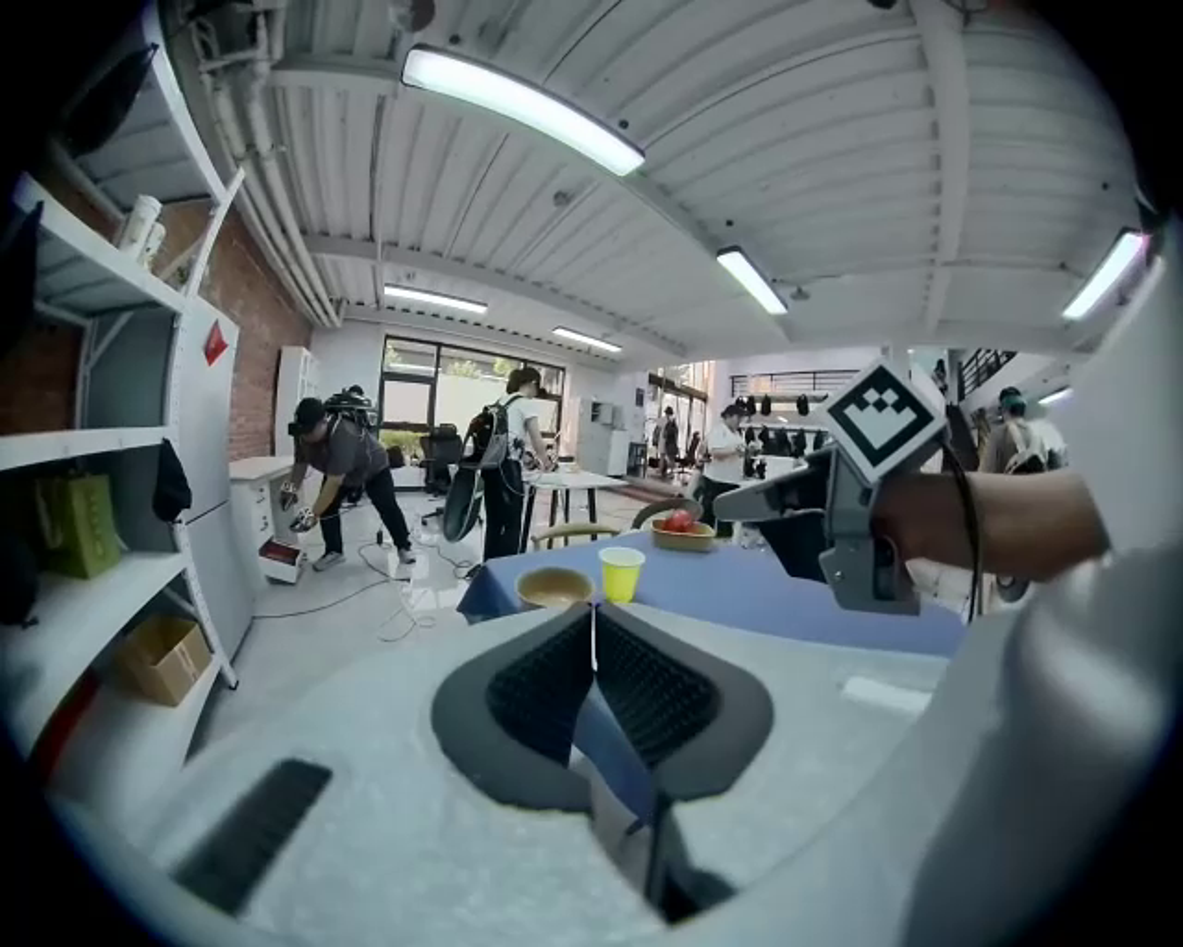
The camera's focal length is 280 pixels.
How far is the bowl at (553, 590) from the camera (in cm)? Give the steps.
Real span ≈ 12.0 cm
Edge pixels: (516, 587), (594, 587)
Apparent span = 594 - 516 = 78 px
Distance = focal length * real span / apparent span = 280 * 12.0 / 78 = 43.1 cm
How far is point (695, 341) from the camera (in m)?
4.410
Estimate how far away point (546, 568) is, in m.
0.433
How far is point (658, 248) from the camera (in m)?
2.211
